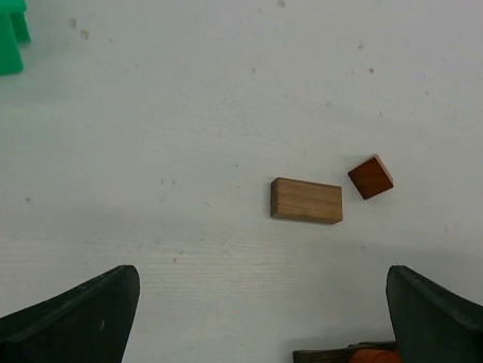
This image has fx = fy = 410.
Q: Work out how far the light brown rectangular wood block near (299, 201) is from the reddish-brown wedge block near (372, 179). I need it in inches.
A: ~2.9 inches
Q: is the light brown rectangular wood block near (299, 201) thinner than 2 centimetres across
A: No
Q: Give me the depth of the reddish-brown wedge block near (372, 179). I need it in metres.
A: ~0.361 metres
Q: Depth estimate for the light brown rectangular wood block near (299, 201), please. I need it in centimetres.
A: ~33.2 centimetres
